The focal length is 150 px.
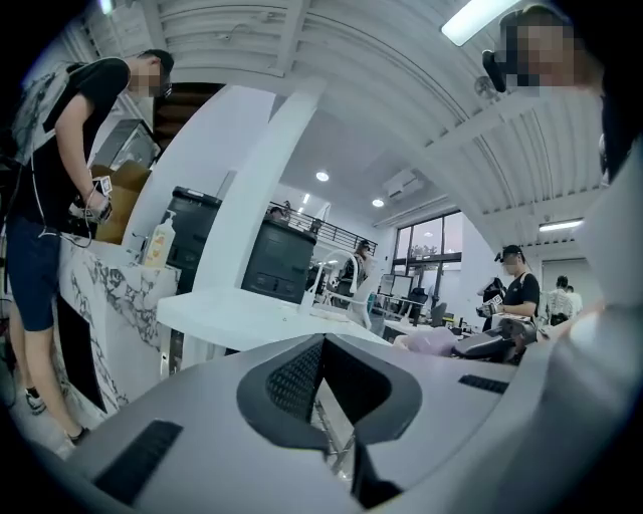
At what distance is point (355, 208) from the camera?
6941mm

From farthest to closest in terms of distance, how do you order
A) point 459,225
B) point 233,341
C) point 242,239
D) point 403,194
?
point 403,194 → point 459,225 → point 242,239 → point 233,341

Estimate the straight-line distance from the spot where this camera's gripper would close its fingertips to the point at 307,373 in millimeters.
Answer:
38

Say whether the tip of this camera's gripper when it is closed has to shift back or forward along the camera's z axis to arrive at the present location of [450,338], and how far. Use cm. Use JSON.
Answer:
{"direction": "forward", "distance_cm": 4.6}

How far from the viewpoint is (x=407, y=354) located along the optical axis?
0.230 ft

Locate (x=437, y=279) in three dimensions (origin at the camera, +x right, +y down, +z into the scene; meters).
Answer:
(4.346, 0.794, 4.838)

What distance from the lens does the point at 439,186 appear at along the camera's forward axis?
1798mm

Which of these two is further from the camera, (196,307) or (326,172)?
(326,172)

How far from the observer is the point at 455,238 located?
4.499 metres

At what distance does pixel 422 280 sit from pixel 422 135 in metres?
5.568

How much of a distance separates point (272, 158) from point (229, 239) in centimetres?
57.1

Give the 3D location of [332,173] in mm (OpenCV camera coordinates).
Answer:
(419, -3379, 5505)

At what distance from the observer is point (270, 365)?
0.204 feet

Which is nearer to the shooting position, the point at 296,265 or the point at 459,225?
the point at 296,265

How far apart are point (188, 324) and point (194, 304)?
10.4 centimetres

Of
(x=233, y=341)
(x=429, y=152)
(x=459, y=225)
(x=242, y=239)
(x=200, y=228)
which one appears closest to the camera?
(x=233, y=341)

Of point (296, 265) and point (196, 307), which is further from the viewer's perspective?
point (296, 265)

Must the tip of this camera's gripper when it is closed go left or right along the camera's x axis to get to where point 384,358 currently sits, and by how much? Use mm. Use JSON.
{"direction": "right", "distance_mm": 25}

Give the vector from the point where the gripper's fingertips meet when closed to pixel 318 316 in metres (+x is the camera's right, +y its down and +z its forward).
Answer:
(-0.021, 0.255, 0.657)

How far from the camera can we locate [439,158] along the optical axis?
5.005ft

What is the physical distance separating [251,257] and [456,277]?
606.9 cm

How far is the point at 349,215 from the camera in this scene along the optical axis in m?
6.924

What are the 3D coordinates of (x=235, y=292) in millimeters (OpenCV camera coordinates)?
(-422, 169, 679)

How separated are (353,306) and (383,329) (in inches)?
14.99

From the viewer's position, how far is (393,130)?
1314mm

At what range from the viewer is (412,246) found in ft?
20.968

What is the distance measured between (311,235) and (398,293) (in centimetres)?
247.8
